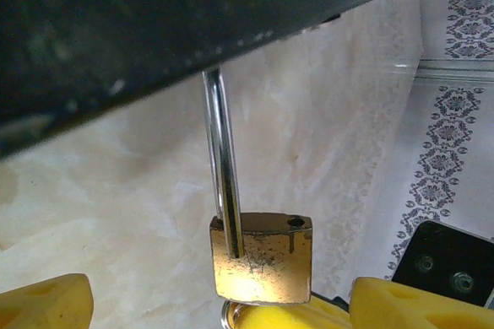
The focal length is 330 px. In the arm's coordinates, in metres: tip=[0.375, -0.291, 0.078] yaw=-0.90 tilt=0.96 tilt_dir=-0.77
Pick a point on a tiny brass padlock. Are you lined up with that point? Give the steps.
Tiny brass padlock: pixel (271, 274)
Spot straight below the gripper: (92, 228)
Gap right in the picture ≈ 0.014 m
Gap up in the picture ≈ 0.002 m
Picture right, in the arm's axes = (cos(yaw), sin(yaw)) = (cos(-0.90), sin(-0.90)) = (0.622, -0.783)
Picture up, in the arm's axes = (-sin(yaw), cos(yaw)) = (0.783, 0.622)
Move = gap right * picture right + gap up * picture up = 0.014 * (0.622, -0.783) + 0.002 * (0.783, 0.622) = (0.010, -0.010) m
Target = tip + move = (0.375, -0.291) + (0.010, -0.010) = (0.385, -0.301) m
Distance to move = sqrt(0.010^2 + (-0.010)^2) = 0.014 m
Lined up (within 0.02 m)? 0.014 < 0.02, so yes
